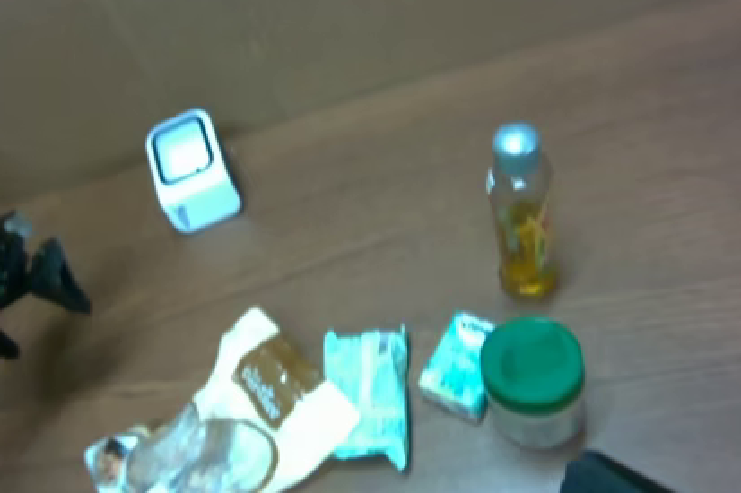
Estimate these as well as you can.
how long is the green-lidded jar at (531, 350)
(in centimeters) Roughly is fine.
9 cm
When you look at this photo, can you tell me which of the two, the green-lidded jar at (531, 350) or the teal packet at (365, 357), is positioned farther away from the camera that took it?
the teal packet
